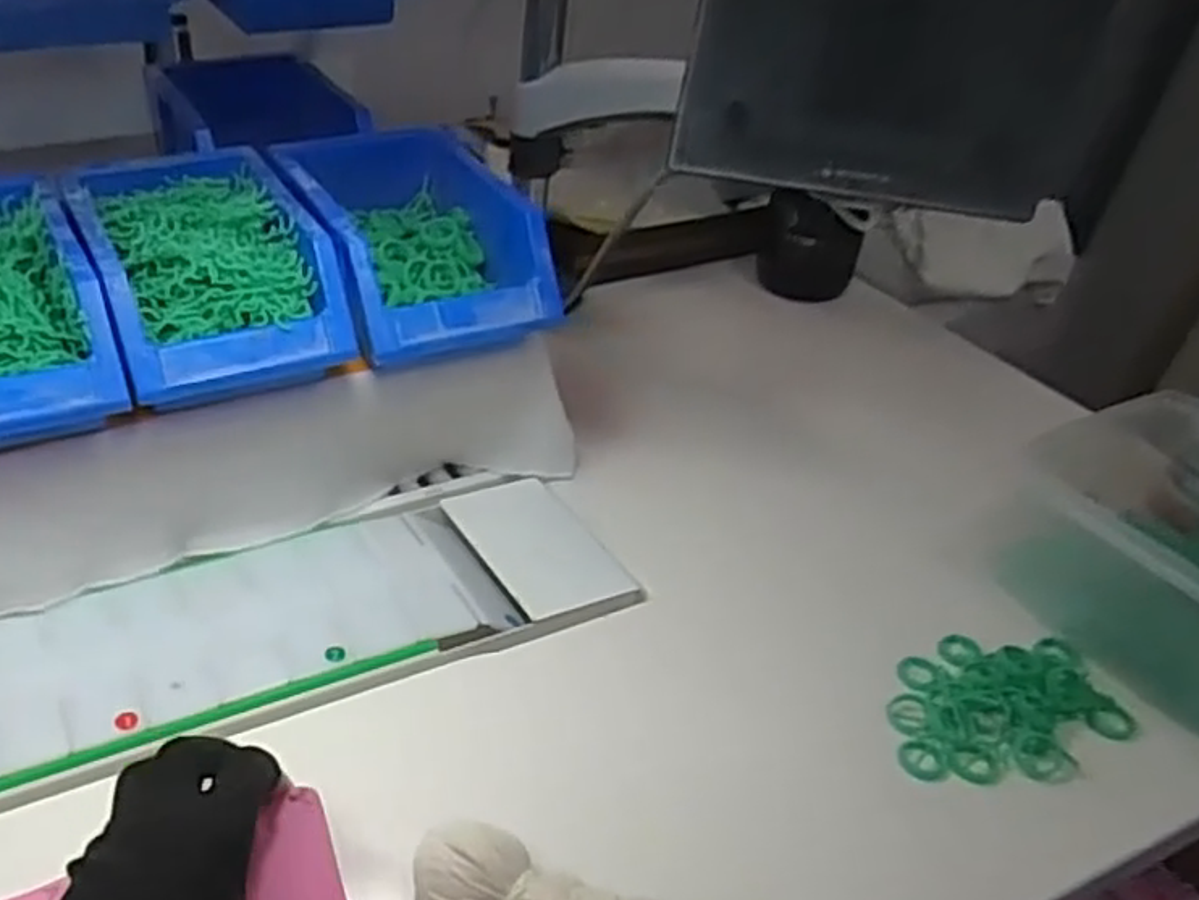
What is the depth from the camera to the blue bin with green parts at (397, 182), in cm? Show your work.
Edges: (371, 131), (481, 352)
Real size across the view ≈ 15.3 cm
Size in pixels = √((481 - 371)² + (352 - 131)²) = 247 px
Focal length ≈ 1020 px
Distance = focal length × real size / size in pixels = 1020 × 15.3 / 247 = 63.2 cm
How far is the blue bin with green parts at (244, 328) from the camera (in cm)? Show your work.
Edges: (184, 156), (239, 395)
Real size across the view ≈ 14.2 cm
Size in pixels = √((239 - 184)² + (395 - 156)²) = 245 px
Distance = focal length × real size / size in pixels = 1020 × 14.2 / 245 = 59.1 cm
